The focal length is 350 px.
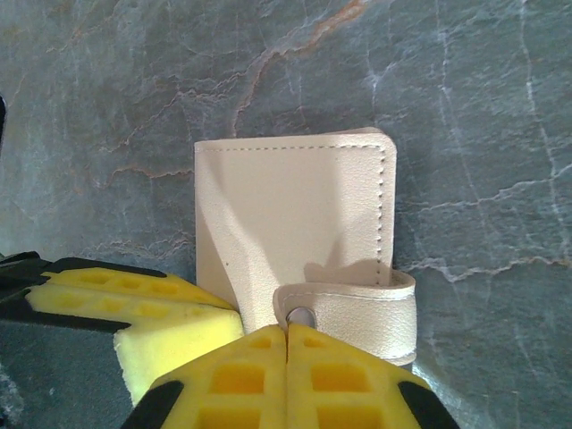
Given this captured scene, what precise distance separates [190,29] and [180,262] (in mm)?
108

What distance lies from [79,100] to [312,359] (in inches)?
9.10

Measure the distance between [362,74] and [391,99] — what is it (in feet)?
0.044

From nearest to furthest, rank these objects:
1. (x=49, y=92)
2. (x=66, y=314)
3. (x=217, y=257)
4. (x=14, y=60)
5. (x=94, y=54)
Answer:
(x=66, y=314), (x=217, y=257), (x=94, y=54), (x=49, y=92), (x=14, y=60)

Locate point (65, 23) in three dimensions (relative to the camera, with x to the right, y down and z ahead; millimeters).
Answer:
(-151, -127, 234)

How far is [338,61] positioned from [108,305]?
0.105m

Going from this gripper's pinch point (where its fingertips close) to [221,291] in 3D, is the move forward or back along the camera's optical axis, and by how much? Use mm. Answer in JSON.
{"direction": "forward", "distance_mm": 30}

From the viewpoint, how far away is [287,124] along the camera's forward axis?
127 mm

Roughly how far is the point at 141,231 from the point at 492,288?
6.35 inches

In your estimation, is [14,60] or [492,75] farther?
[14,60]

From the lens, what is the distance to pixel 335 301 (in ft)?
0.313

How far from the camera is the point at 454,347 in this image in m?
0.095

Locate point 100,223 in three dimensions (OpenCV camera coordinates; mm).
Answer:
(-114, 7, 210)

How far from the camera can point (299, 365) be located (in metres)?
0.070

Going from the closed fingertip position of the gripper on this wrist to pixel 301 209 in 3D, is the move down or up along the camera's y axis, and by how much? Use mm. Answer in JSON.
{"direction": "up", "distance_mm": 36}

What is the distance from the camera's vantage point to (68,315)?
9.2 centimetres

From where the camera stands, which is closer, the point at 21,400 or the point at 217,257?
the point at 21,400

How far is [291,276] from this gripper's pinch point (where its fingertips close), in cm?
2.0

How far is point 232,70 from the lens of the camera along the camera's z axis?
0.143 metres

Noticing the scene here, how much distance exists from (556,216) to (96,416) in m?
0.124

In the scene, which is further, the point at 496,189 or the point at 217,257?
the point at 217,257

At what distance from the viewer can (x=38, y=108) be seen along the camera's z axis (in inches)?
10.36

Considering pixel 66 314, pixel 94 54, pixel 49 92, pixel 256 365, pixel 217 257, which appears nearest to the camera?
pixel 256 365

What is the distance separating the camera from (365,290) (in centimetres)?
9.2

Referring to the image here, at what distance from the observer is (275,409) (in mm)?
56

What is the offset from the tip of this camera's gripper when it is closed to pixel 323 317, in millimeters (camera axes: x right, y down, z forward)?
(9, -6, 3)

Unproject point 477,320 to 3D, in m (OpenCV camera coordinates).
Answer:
(0.050, 0.029, 0.092)
